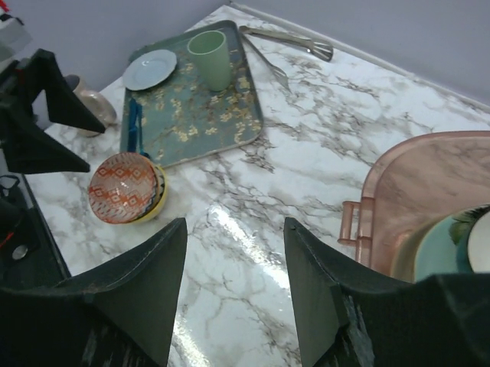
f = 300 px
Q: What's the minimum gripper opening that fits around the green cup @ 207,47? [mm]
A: ~70 millimeters
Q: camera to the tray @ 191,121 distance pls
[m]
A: ~0.64 meters
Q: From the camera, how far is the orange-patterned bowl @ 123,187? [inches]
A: ~21 inches
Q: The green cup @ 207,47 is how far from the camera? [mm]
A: ~633 millimeters
